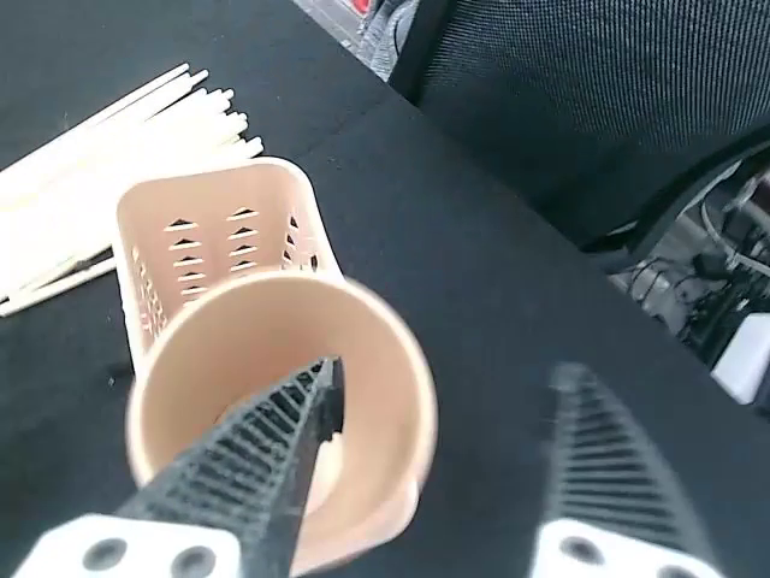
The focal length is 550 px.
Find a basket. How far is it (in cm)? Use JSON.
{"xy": [205, 228], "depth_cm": 24.6}
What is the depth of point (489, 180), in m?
0.43
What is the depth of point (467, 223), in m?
0.41
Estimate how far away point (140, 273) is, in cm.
22.2
